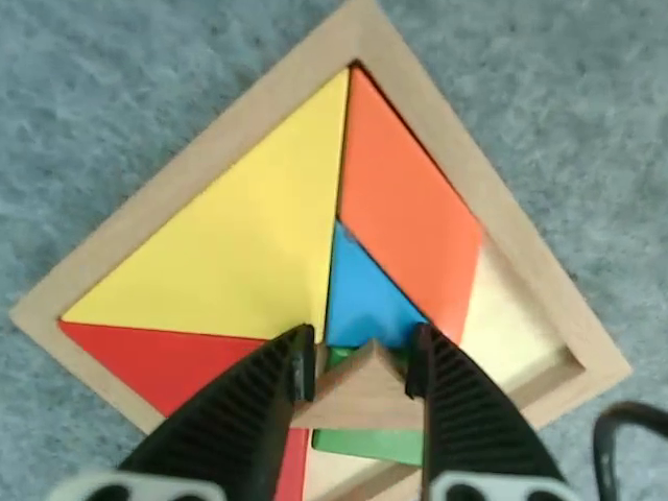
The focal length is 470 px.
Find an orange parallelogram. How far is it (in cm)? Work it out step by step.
Location: (402, 204)
Opposite edges: (359, 240), (442, 177)
Size in the image = √((442 − 359)² + (240 − 177)²) = 104 px
Actual size ≈ 2.5 cm
Distance = focal length × actual size ÷ size in the image = 470 × 2.5 ÷ 104 = 11.3 cm
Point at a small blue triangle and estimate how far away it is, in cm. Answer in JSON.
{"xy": [360, 303], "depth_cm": 12.2}
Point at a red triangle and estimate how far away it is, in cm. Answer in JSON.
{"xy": [179, 365], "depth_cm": 12.9}
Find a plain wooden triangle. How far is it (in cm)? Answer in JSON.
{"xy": [360, 391], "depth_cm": 12.3}
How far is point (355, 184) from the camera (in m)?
0.11
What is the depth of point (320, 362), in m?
0.13
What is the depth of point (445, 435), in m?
0.09
